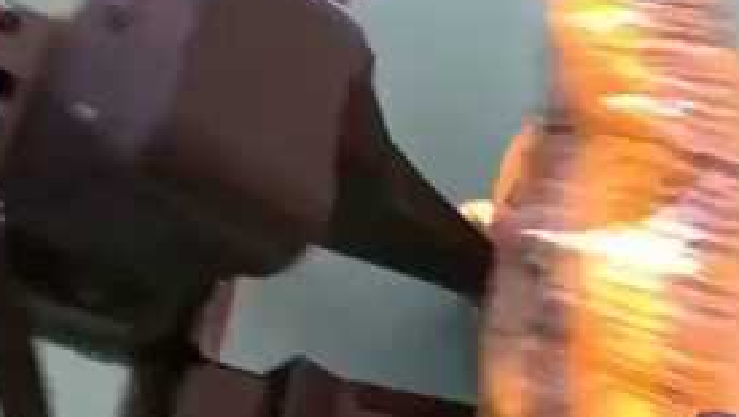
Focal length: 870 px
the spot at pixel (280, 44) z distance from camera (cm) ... 14.4
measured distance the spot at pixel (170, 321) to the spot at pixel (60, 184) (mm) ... 43
